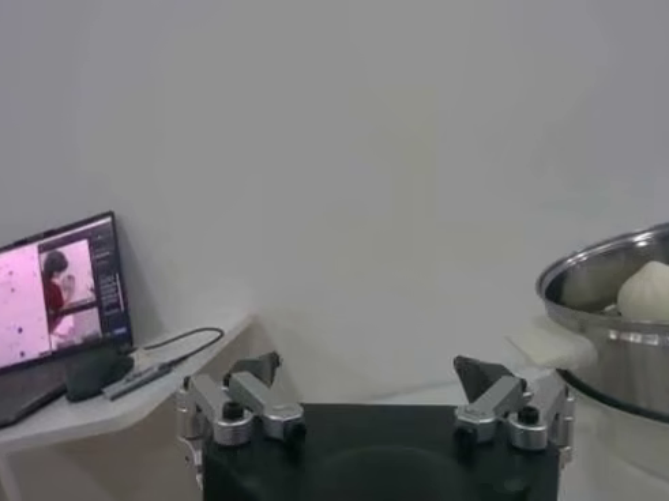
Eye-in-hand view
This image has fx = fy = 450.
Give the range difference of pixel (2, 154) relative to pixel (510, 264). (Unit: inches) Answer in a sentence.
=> Compared with pixel (510, 264), pixel (2, 154) is farther from the lens by 8.9 inches.
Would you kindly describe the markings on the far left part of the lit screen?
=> It shows small dark spots scattered over a pale pink background.
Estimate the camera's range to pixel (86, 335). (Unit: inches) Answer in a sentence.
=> The estimated depth of pixel (86, 335) from the camera is 32.8 inches.
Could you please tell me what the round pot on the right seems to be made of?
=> Shiny metal, likely stainless steel
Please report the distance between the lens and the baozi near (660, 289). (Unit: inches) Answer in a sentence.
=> The distance from the camera to the baozi near (660, 289) is 15.3 inches.
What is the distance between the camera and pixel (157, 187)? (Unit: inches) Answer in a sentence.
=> Pixel (157, 187) lies at roughly 33.8 inches from the camera.
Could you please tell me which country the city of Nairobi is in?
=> Kenya
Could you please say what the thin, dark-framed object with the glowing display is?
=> It appears to be a laptop with its screen on.
